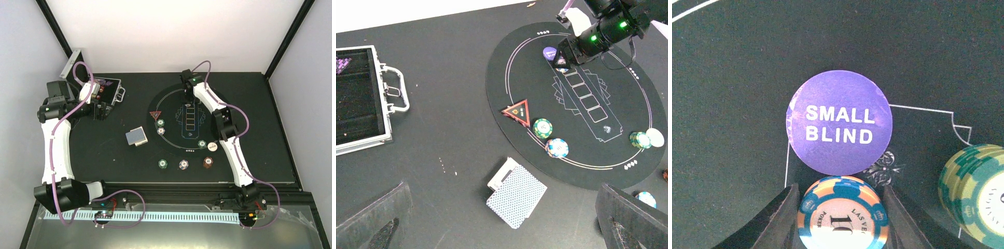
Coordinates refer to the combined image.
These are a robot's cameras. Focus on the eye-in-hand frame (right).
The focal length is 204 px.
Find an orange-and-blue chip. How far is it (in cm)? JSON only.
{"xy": [844, 213], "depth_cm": 8.5}
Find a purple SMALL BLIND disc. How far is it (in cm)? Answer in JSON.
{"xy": [839, 122], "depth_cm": 8.9}
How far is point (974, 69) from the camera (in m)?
0.087
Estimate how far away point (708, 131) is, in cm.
9.6
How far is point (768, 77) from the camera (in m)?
0.091
